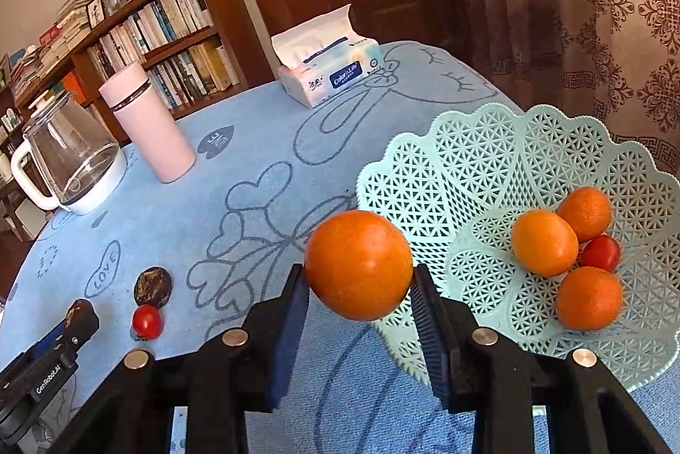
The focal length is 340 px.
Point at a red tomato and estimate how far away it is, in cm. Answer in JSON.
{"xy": [602, 252], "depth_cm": 15.8}
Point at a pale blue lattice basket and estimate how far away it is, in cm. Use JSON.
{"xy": [453, 187], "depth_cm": 23.7}
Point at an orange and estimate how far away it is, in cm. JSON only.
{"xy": [359, 256], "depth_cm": 10.0}
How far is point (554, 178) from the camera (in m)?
0.221
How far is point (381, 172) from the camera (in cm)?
21.5
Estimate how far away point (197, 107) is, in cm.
124.4
